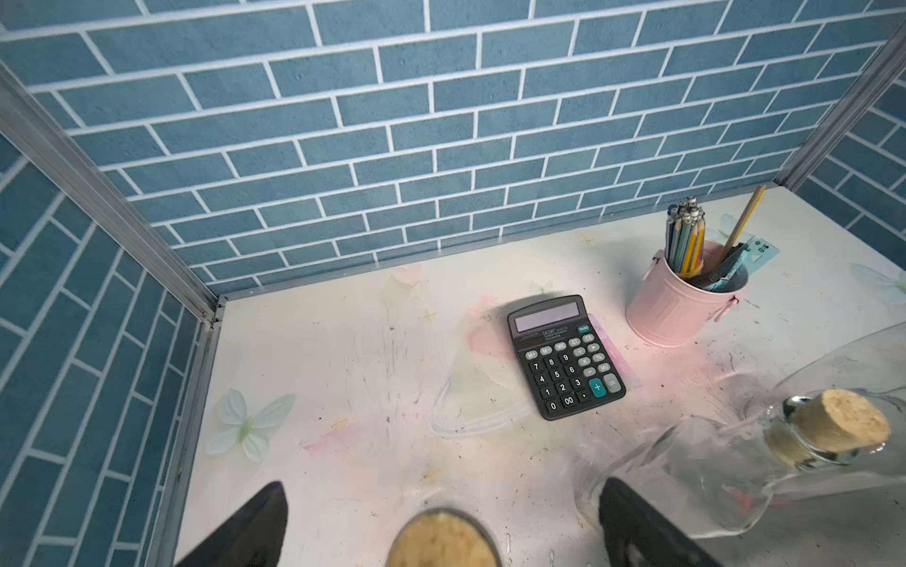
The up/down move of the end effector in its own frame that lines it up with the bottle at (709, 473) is 76 millimetres down.
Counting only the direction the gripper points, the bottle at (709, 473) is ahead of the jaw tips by 59 millimetres.
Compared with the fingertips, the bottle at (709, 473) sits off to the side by 154 millimetres to the right.
